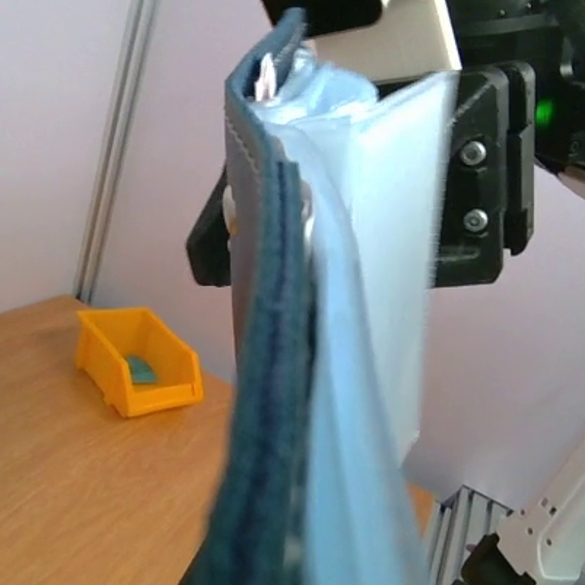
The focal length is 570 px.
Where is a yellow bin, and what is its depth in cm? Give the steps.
Position in the image: (178, 368)
Edge pixels: (76, 364), (197, 359)
Apparent span = √((197 - 76)² + (364 - 359)²) = 121 px
Real span ≈ 17.3 cm
Distance from the camera = focal length × real span / apparent span = 570 × 17.3 / 121 = 81.5 cm
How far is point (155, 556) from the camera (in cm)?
57.6
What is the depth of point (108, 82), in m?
0.87
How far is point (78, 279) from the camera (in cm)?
102.3
